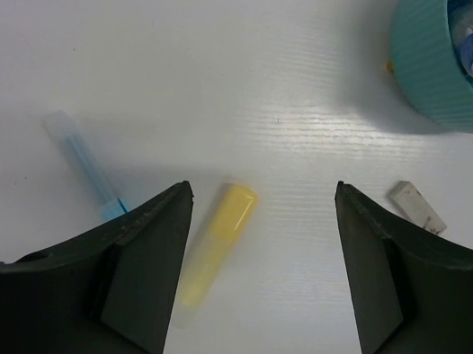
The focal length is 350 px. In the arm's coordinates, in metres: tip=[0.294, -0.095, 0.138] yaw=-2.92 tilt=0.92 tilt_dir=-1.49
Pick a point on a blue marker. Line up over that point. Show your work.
Blue marker: pixel (82, 163)
Where the gripper would land: (238, 177)
Offset right in the image ≈ -0.114 m
Offset up in the image ≈ 0.011 m
Image right, in the arm's axes = (cos(yaw), sin(yaw)) = (cos(-2.92), sin(-2.92)) = (-0.976, -0.220)
Image up, in the arm's axes = (-sin(yaw), cos(yaw)) = (0.220, -0.976)
Move = offset right × image right + offset up × image up = -0.114 × (-0.976, -0.220) + 0.011 × (0.220, -0.976) = (0.114, 0.014) m
Goal = tip + move = (0.294, -0.095) + (0.114, 0.014) = (0.408, -0.081) m
Distance to move = √(0.114² + 0.014²) = 0.115 m
Lined up already (within 0.02 m)? 0.115 ≥ 0.02, so no
